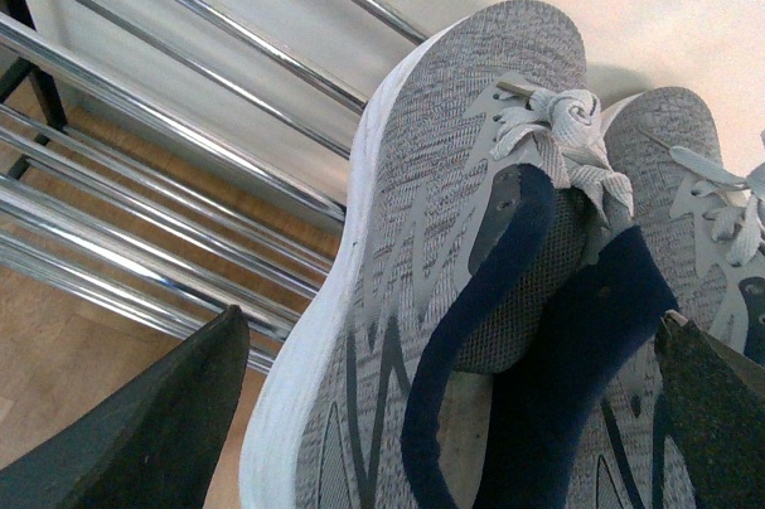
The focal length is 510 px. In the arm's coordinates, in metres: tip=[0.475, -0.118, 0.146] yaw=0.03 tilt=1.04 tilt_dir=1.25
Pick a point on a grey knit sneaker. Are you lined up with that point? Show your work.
Grey knit sneaker: pixel (724, 271)
Going straight down, the gripper lands at: (318, 363)
Gap right in the image ≈ 0.152 m
Gap up in the image ≈ 0.043 m
Image right, in the arm's axes = (cos(yaw), sin(yaw)) = (cos(0.03), sin(0.03)) = (1.000, 0.030)
Image up, in the arm's axes = (-sin(yaw), cos(yaw)) = (-0.030, 1.000)
Move = gap right * image right + gap up * image up = 0.152 * (1.000, 0.030) + 0.043 * (-0.030, 1.000) = (0.151, 0.048) m
New position = tip + move = (0.475, -0.118) + (0.151, 0.048) = (0.626, -0.070) m
Length of the move = sqrt(0.151^2 + 0.048^2) = 0.158 m
Lined up (within 0.02 m)? 0.158 >= 0.02, so no
